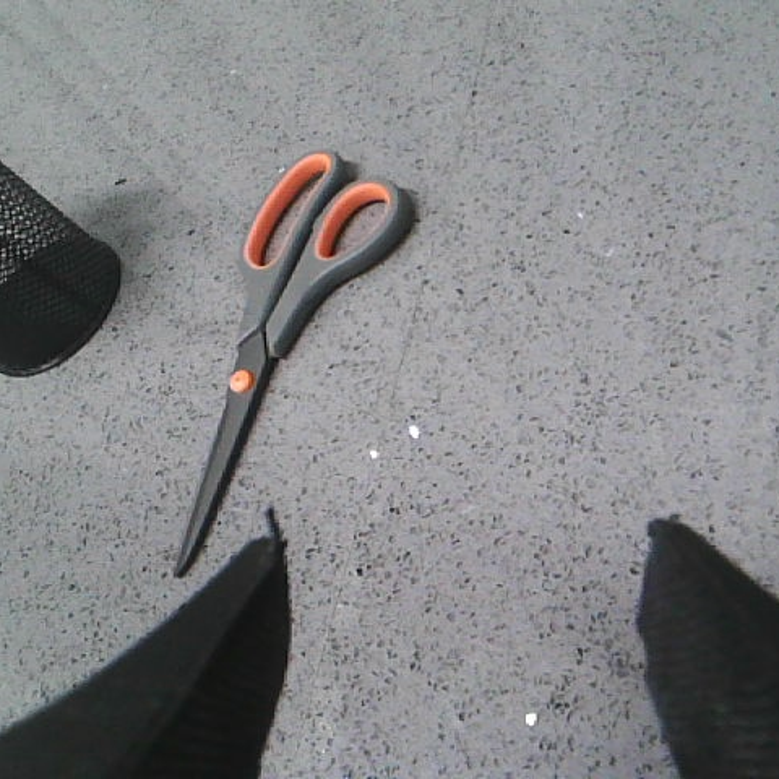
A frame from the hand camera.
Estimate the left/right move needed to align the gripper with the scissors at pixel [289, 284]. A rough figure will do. 8 cm to the left
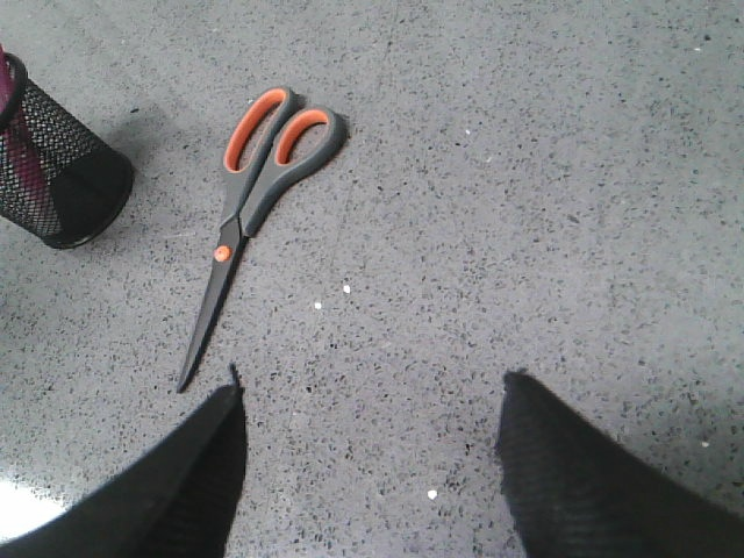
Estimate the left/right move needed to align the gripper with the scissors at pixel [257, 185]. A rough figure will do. 7 cm to the left
